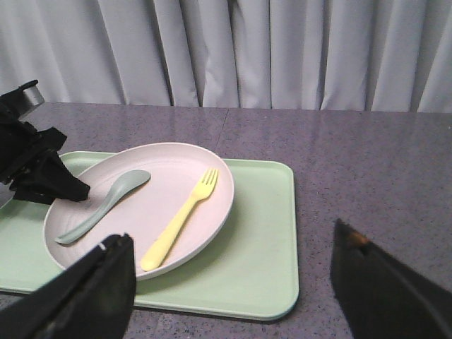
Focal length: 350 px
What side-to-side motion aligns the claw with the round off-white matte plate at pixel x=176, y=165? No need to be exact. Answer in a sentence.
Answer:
The left/right gap between the gripper fingers and the round off-white matte plate at pixel x=176, y=165 measures 8 centimeters left.
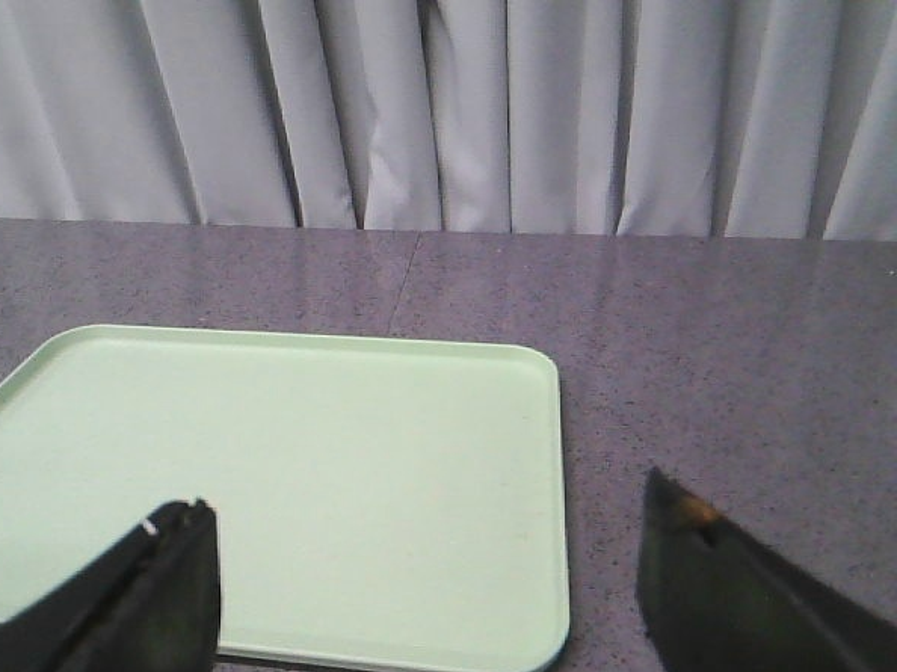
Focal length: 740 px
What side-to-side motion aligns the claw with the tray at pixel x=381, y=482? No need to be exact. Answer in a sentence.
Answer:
The left/right gap between the gripper fingers and the tray at pixel x=381, y=482 measures 2 centimeters left.
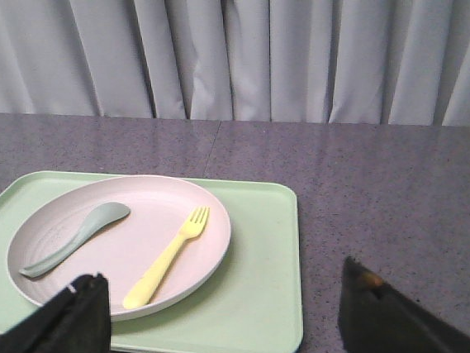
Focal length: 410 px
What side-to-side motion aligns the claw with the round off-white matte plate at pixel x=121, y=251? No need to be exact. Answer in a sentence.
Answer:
The left/right gap between the gripper fingers and the round off-white matte plate at pixel x=121, y=251 measures 10 centimeters left.
